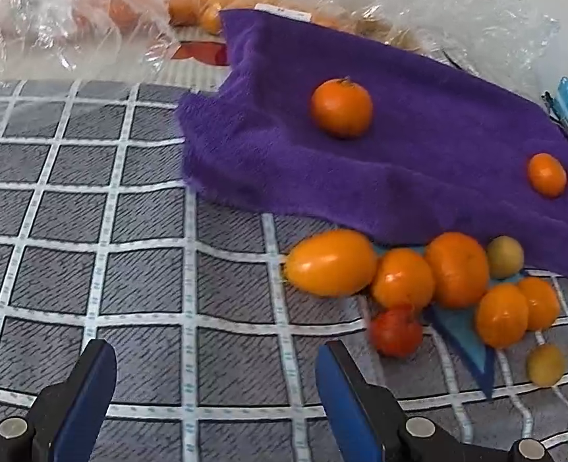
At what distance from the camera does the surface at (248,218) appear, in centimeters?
21.1
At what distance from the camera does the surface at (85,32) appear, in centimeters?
25.6
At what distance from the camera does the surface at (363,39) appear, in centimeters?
34.5
